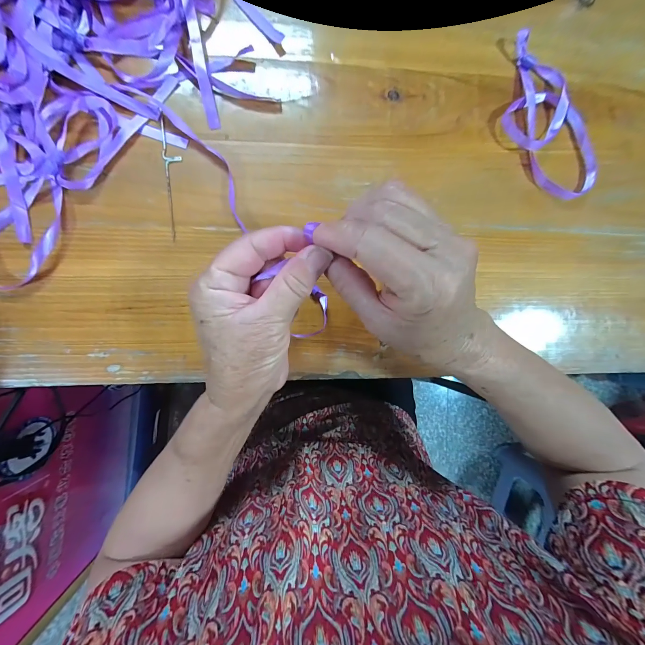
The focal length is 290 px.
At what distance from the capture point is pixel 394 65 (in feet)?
0.94

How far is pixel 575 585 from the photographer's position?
18.6 centimetres

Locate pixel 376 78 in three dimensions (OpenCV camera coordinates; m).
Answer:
(0.054, -0.242, 0.286)

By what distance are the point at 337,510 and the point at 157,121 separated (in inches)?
15.20

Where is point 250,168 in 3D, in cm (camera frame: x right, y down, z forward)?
(-6.7, -14.4, 27.0)

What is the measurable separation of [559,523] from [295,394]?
324 millimetres

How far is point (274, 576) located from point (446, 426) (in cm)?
102.3

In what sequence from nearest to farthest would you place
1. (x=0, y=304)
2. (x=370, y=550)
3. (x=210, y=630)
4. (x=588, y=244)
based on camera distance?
(x=210, y=630), (x=370, y=550), (x=0, y=304), (x=588, y=244)

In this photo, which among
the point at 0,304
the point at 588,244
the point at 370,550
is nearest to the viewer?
the point at 370,550

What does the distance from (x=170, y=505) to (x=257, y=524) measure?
70mm

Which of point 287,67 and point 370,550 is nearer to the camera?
point 370,550

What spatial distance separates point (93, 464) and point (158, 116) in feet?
2.05

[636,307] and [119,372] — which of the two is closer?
[119,372]

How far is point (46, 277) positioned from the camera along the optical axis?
0.829 ft

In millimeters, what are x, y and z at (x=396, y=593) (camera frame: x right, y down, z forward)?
(50, 181, 193)

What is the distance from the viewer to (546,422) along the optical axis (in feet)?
0.73

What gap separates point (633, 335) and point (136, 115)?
53.4cm

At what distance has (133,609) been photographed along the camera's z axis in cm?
19.2

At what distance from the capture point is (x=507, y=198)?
0.962 feet

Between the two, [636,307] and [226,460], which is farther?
[636,307]

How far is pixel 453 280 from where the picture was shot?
137 mm

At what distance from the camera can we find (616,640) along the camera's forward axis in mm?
166

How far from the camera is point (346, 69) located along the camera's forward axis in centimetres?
28.3
